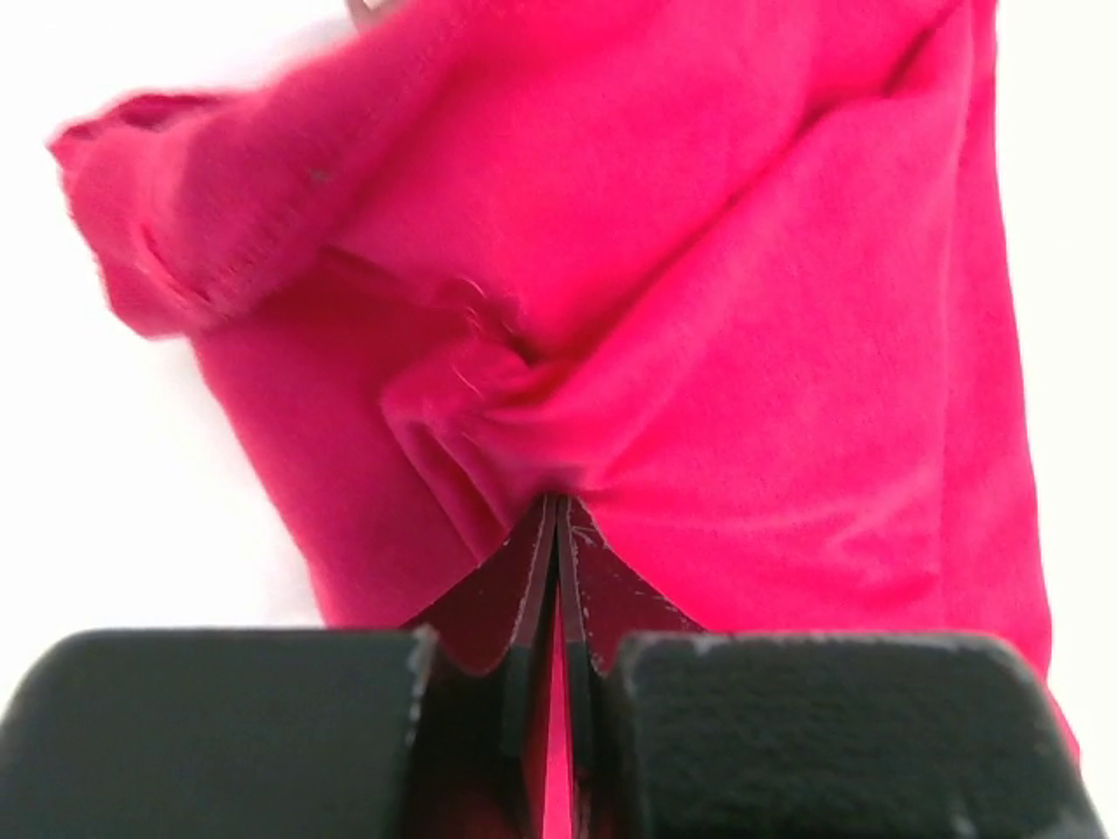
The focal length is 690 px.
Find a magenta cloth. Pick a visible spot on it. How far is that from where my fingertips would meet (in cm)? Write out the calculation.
Where the fingertips would meet: at (554, 509), depth ≈ 14.9 cm
Magenta cloth: at (657, 261), depth ≈ 13.3 cm
Ahead = object depth - fingertip depth = 13.3 - 14.9 = -1.6 cm
Right of the fingertips ≈ 2.0 cm
Down from the fingertips ≈ -5.0 cm
Total distance = √(ahead² + right² + down²) = √((-1.6)² + 2.0² + (-5.0)²) = 5.6 cm
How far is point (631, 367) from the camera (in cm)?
13.2
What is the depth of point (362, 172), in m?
0.12
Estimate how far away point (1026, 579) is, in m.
0.16
